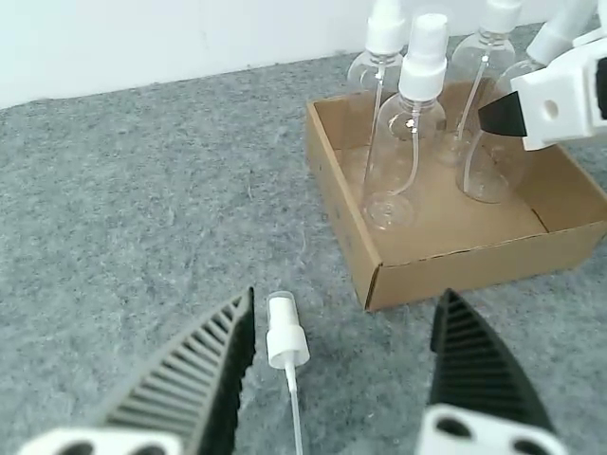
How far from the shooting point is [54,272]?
1.076 feet

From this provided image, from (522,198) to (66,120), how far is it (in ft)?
1.430

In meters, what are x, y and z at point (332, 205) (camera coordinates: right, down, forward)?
(0.023, -0.021, 0.329)

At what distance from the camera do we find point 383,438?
0.831 ft

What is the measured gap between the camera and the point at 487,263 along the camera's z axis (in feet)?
0.925

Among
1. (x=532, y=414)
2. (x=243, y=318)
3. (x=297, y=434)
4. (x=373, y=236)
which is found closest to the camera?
(x=532, y=414)

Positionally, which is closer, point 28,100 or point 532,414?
point 532,414

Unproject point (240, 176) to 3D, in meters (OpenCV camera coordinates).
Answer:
(-0.056, -0.049, 0.381)

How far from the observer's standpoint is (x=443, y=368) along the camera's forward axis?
0.093m

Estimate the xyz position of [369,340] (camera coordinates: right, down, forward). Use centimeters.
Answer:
(4.5, 7.3, 28.9)

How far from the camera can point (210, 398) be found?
0.085m

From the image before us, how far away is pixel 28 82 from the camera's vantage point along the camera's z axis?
1.480ft

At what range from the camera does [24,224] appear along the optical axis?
0.356 meters

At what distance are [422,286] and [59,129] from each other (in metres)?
0.373

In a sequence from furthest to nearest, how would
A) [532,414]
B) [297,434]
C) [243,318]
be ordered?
[297,434]
[243,318]
[532,414]

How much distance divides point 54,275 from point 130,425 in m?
0.295

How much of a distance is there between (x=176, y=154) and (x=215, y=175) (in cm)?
4.8

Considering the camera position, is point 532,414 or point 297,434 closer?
point 532,414

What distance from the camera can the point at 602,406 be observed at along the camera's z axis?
0.842ft

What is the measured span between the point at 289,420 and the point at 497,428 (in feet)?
0.681

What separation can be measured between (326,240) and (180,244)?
0.116m

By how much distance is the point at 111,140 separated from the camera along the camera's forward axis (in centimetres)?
41.2

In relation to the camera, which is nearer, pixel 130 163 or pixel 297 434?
pixel 297 434
